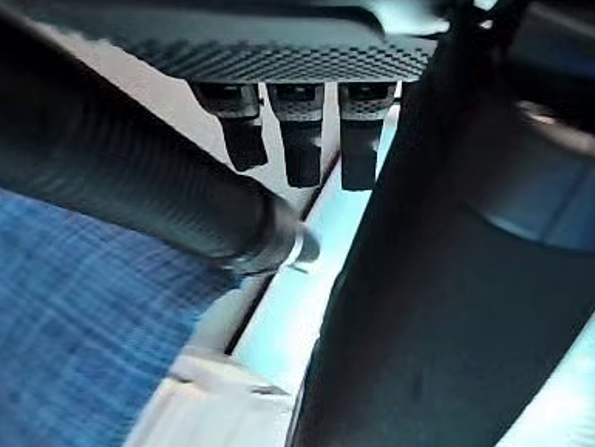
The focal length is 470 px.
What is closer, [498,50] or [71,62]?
[498,50]

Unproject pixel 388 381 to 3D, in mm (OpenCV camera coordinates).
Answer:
(12, 21, 59)

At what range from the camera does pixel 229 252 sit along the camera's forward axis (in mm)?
124

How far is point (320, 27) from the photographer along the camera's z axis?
6.4cm

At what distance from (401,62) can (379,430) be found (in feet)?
0.191

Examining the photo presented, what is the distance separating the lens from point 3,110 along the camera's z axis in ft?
0.219

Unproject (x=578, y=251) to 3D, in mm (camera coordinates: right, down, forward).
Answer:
(29, 3, 46)

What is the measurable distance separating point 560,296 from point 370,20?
0.041 m

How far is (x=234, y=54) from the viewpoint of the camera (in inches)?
3.05

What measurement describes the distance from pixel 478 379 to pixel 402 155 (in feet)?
0.097

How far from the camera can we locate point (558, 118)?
46 millimetres

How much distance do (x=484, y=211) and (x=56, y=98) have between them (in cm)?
6.2

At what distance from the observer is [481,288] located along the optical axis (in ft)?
0.165

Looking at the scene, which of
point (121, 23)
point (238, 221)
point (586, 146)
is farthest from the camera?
point (238, 221)

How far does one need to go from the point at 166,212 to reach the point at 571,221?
0.254ft

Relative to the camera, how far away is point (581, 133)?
0.044 meters

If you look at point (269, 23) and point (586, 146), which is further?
point (269, 23)

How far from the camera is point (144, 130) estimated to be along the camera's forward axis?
0.089 metres

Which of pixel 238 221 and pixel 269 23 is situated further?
pixel 238 221

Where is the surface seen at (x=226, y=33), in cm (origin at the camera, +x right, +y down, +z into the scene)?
(-1.0, -2.6, 6.8)

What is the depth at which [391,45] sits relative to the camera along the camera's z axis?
0.070 metres

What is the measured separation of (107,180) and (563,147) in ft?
0.233

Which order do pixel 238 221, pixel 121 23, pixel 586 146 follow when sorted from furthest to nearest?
pixel 238 221 → pixel 121 23 → pixel 586 146
